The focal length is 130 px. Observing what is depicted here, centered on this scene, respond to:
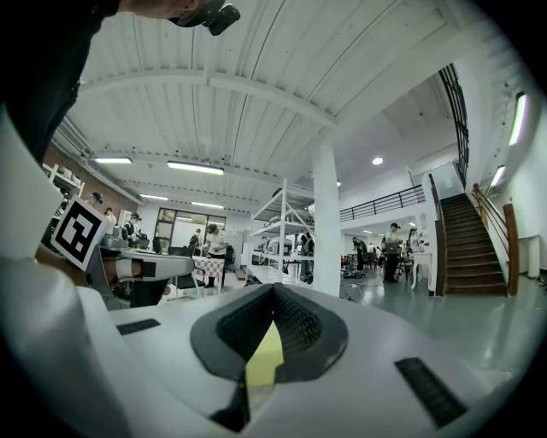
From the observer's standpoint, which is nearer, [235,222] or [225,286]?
[225,286]

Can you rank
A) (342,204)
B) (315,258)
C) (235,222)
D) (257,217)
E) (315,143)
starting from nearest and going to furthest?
(315,258)
(315,143)
(257,217)
(235,222)
(342,204)

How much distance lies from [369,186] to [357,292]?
5849mm

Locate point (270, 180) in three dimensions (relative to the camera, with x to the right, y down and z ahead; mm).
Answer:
(-97, -929, 3012)

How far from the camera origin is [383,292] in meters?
1.875

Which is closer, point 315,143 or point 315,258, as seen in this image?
point 315,258

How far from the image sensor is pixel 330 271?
131.3cm

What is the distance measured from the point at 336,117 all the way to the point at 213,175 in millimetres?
3033

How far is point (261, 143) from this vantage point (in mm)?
2052

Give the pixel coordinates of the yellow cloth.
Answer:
(263,359)

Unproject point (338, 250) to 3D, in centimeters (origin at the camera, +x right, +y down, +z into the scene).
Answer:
(75.1, 35.7, 139.4)

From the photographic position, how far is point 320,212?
1.526m

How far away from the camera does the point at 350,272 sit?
3.679m

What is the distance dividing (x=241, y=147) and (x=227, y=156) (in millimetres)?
413

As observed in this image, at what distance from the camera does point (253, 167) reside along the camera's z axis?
2.759m

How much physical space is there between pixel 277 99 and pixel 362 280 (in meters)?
4.336

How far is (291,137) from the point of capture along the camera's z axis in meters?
1.884

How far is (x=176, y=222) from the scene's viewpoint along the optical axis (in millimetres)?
4234
